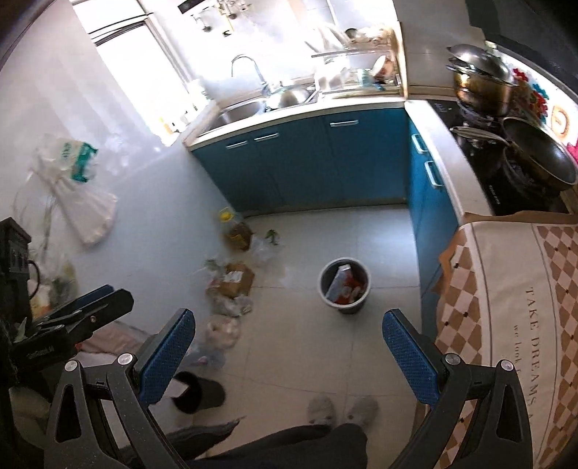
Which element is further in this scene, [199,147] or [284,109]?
[199,147]

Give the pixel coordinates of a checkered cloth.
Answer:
[516,309]

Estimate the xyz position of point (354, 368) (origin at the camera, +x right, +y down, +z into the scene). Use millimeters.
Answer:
(316, 644, 920)

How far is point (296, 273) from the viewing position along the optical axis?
134.1 cm

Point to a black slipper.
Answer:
[198,393]

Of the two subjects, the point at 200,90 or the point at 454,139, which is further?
the point at 200,90

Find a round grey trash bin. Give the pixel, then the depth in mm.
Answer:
(344, 284), 1012 mm

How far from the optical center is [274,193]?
1.461m

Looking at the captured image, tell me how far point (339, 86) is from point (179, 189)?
97.1 centimetres

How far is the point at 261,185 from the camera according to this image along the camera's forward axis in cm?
141.2

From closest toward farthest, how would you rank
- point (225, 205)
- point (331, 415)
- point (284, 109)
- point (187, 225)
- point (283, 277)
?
point (331, 415) < point (284, 109) < point (187, 225) < point (283, 277) < point (225, 205)

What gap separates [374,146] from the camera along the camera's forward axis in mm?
1016

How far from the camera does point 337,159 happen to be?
1.142 meters

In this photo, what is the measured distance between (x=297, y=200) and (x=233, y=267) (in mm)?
595

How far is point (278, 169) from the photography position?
4.179 ft

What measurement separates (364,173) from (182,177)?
3.338ft

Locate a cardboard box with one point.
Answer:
(235, 279)

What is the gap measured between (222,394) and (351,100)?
5.430ft

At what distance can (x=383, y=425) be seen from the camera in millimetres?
694

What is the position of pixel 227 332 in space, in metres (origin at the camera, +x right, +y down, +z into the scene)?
(-0.358, 0.566, 1.189)

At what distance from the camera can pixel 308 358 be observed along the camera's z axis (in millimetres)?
1029
